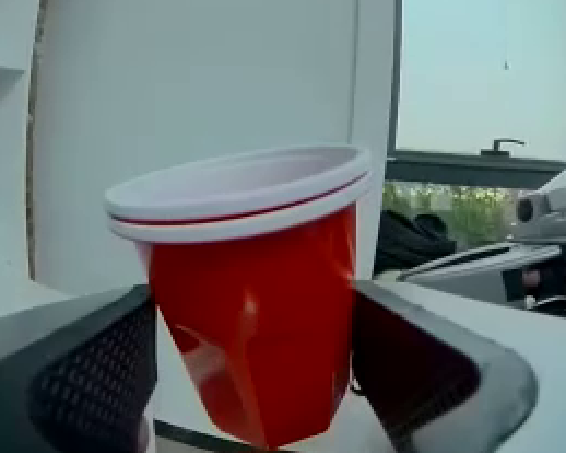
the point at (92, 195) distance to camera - 99 cm.
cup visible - Yes.
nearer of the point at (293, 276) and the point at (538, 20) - The point at (293, 276).
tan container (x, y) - Not in the image.
